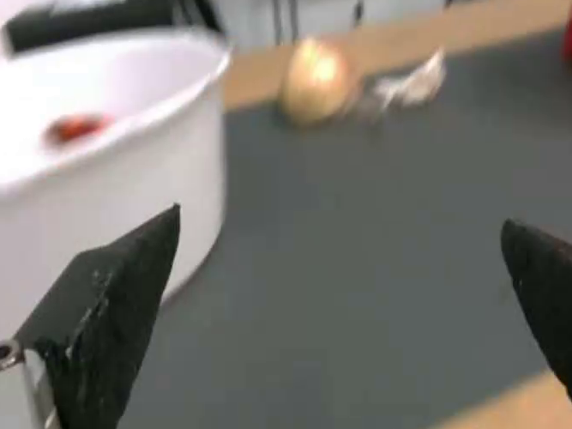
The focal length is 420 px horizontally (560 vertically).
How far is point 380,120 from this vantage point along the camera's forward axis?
0.417m

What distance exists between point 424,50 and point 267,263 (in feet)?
1.414

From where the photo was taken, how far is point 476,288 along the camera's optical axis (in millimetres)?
228

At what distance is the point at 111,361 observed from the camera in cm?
9.0

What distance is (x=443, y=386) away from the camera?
186 mm

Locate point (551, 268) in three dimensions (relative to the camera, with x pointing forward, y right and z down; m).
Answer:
(0.098, 0.065, 0.010)

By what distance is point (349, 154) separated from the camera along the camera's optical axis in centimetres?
36.9

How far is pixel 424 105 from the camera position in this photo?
0.433 meters

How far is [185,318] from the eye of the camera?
238mm

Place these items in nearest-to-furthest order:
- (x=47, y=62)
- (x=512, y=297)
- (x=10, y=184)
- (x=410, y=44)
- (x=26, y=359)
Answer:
(x=26, y=359) < (x=10, y=184) < (x=512, y=297) < (x=47, y=62) < (x=410, y=44)

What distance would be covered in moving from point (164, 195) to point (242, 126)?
22.9 cm

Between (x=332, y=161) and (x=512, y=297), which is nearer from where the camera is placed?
(x=512, y=297)

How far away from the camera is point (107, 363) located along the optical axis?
0.089 metres

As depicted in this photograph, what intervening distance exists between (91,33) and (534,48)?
0.574m

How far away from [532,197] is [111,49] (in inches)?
13.42

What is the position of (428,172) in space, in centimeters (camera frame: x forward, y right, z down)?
(32.7, 11.2, -2.4)

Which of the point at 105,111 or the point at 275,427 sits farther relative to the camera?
the point at 105,111

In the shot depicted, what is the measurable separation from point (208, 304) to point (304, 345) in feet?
0.210

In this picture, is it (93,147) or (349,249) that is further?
(349,249)

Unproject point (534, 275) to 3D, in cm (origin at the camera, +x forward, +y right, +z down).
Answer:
(10.5, 6.5, 1.2)

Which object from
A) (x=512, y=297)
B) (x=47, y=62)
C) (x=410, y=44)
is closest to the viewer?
(x=512, y=297)

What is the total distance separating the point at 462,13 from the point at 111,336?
0.777m

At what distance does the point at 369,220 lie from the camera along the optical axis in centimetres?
29.0
